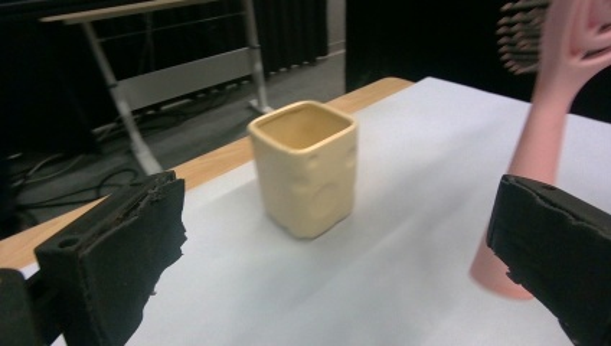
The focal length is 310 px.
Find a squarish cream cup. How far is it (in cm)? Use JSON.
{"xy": [306, 169], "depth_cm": 26.2}
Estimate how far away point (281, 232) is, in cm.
33.1
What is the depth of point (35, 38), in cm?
119.4
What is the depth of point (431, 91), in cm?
59.3
